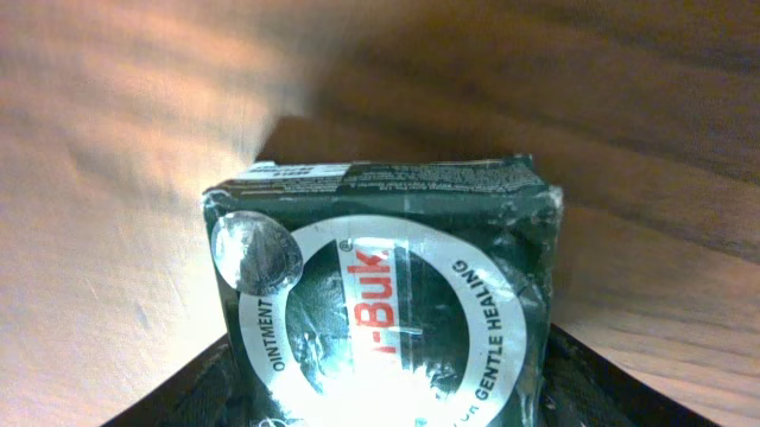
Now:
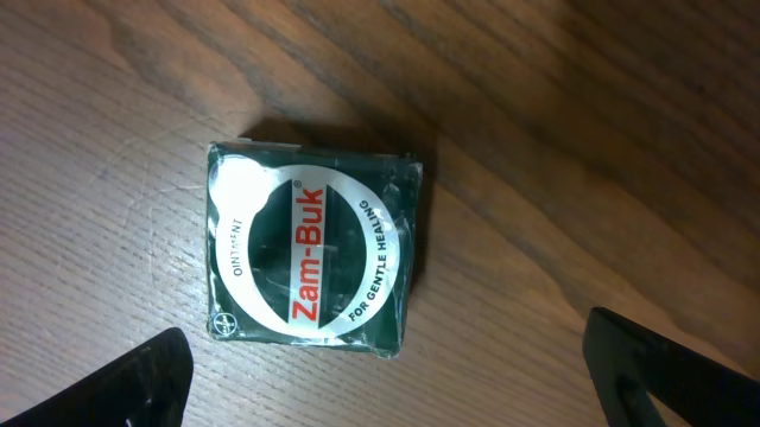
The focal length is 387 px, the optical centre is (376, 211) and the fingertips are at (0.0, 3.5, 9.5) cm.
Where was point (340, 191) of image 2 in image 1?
[417, 251]
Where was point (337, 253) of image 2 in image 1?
[423, 336]
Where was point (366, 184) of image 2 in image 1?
[461, 236]
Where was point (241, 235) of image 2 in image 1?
[274, 320]
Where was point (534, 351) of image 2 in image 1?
out of view
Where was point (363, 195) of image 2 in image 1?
[459, 252]
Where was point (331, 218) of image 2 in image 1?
[408, 290]
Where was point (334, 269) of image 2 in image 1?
[419, 359]
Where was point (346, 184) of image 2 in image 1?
[427, 239]
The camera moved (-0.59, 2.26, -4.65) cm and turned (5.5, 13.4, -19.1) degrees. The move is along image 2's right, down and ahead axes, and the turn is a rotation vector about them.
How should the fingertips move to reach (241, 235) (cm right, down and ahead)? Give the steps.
In image 1: (274, 320)
Lens distortion: small
With the camera's turn undone = (274, 320) rotated by (-5.5, -13.4, 19.1) degrees = (123, 313)
Disparity in x = 123 - 241 = -118 px
Pixels from centre = 123 - 376 = -253 px
Depth = (focal length * move right - pixels from centre * move ahead) / disparity = (387 * (-0.59) - (-253) * (-4.65)) / (-118) = (-228.33 - 1176.45) / (-118) = -1404.78 / (-118) = 11.9 cm
Right of the camera = (x - centre x) * depth / focal length = (241 - 376) * 11.9 / 387 = -4.2 cm
Down from the camera = (y - centre y) * depth / focal length = (235 - 211) * 11.9 / 387 = 0.7 cm
From the fingertips = (right, down, depth) - fingertips = (-4.2, 0.7, 11.9) - (0.0, 3.5, 9.5) = (-4.2, -2.8, 2.4) cm
Between the fingers? no
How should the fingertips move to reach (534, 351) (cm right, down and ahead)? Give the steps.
In image 1: out of view, so can't triangulate
Estimated depth ~ 15.3 cm
Right of the camera = (x - centre x) * depth / focal length = (534 - 376) * 15.3 / 387 = 6.2 cm
Down from the camera = (y - centre y) * depth / focal length = (351 - 211) * 15.3 / 387 = 5.5 cm
From the fingertips = (right, down, depth) - fingertips = (6.2, 5.5, 15.3) - (0.0, 3.5, 9.5) = (6.2, 2.0, 5.8) cm
Between the fingers? no
